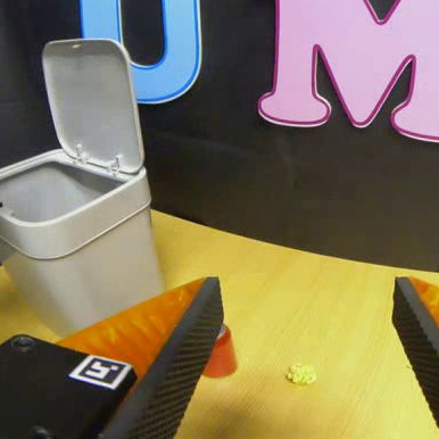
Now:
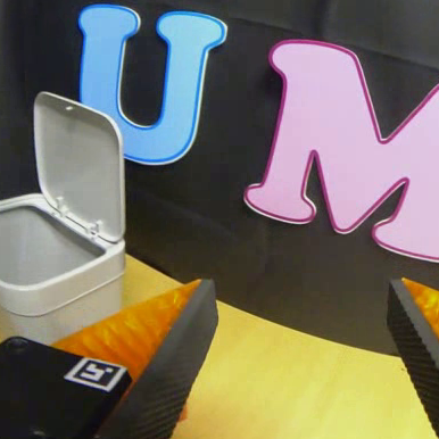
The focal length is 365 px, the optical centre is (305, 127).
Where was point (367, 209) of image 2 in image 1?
[381, 96]
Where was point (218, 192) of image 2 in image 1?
[232, 113]
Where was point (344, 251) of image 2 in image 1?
[367, 148]
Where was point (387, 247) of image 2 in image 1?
[409, 134]
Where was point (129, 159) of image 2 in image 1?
[141, 100]
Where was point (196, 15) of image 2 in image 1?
out of view
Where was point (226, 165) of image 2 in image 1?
[235, 83]
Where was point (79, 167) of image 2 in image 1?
[92, 107]
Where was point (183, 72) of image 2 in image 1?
[179, 3]
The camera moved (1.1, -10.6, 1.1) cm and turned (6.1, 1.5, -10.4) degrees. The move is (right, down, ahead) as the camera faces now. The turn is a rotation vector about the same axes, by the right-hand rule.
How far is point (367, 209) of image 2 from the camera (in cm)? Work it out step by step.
In image 1: (381, 96)
Lens distortion: too large to triangulate
Depth ≈ 50.5 cm
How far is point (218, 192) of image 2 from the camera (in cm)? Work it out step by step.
In image 1: (232, 113)
Lens distortion: too large to triangulate
Depth ≈ 59.2 cm
